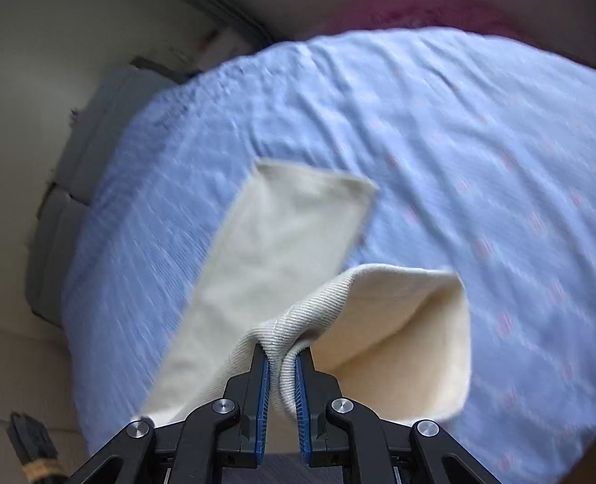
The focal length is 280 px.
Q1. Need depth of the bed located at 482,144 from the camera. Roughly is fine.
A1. 281 millimetres

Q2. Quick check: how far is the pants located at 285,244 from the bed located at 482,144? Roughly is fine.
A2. 293 millimetres

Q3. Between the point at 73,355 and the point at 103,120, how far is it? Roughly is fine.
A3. 1376 millimetres

